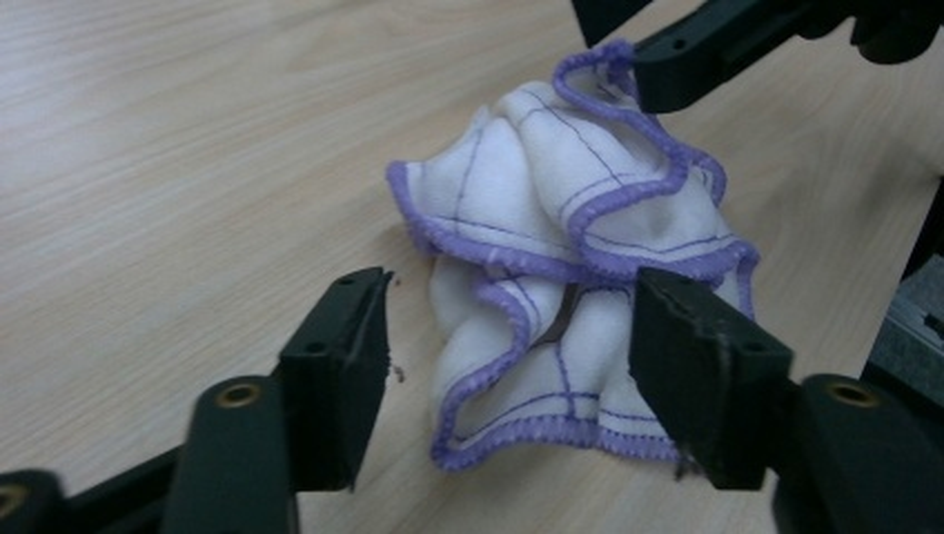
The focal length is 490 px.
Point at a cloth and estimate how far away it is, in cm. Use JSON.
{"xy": [564, 196], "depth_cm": 11.9}
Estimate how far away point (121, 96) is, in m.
0.18
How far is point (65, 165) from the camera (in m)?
0.15
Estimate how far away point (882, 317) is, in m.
0.20
